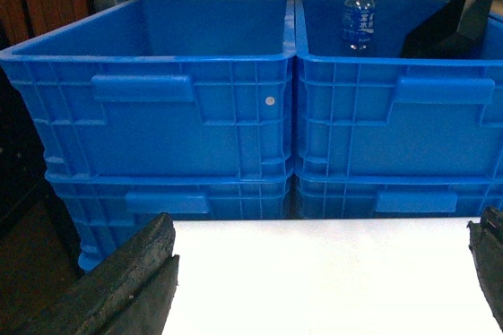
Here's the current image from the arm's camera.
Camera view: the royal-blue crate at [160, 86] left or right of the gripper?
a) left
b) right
a
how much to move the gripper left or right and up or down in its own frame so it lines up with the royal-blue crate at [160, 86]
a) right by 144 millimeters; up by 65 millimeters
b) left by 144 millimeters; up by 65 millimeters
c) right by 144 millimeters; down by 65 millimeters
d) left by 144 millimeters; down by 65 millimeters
d
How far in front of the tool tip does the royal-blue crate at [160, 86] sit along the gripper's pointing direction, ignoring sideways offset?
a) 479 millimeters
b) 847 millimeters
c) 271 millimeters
c
